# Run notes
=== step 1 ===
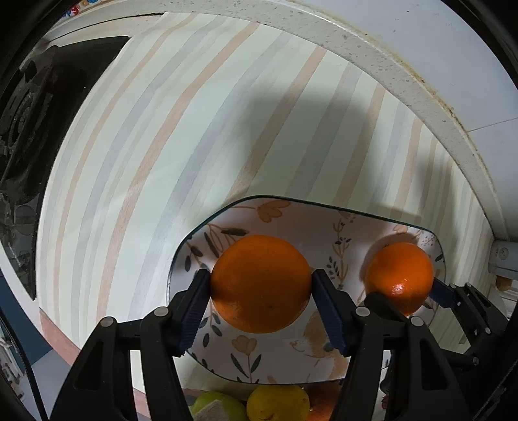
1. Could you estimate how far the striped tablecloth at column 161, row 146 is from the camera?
143 mm
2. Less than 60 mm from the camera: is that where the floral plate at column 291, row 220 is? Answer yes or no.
no
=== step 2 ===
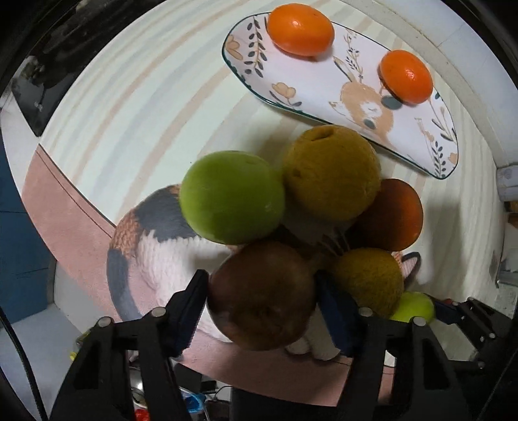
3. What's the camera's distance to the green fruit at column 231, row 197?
91 mm
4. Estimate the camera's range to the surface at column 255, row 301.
90 mm
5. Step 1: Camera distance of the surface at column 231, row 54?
143 mm
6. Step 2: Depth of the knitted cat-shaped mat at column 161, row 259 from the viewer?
138 mm
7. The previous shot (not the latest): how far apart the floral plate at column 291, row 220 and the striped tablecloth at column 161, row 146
121 mm
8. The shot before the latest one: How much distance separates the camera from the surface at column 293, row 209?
130 mm
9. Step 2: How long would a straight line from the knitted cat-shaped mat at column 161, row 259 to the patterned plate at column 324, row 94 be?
193 mm
